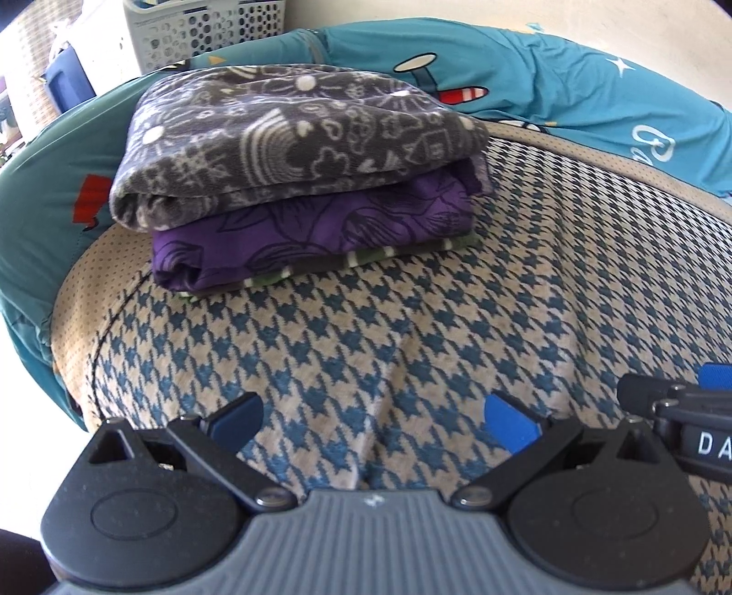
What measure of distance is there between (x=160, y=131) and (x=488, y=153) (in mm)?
367

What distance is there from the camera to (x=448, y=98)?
0.45 meters

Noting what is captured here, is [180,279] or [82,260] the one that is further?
[82,260]

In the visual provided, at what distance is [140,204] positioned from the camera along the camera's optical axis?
0.17 meters

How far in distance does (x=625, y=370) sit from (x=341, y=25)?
2.168 feet

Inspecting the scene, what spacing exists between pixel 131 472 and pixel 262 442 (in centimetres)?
12.3

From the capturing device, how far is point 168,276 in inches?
7.95

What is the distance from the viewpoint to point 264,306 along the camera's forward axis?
0.741ft

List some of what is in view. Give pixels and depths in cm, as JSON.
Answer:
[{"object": "grey patterned fleece", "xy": [292, 142], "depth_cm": 18.1}]

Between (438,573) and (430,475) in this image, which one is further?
(430,475)

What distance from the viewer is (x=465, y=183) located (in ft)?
0.89

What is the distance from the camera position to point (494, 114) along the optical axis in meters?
0.42

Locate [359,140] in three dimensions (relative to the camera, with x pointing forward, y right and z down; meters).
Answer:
(0.199, -0.009, -0.112)

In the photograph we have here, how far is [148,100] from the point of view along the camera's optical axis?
21.4 cm

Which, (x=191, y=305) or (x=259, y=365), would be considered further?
(x=191, y=305)

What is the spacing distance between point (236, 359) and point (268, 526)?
0.542ft

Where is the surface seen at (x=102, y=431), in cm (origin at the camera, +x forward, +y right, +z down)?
(6.9, -7.6, 3.2)

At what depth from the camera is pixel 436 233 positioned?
239mm
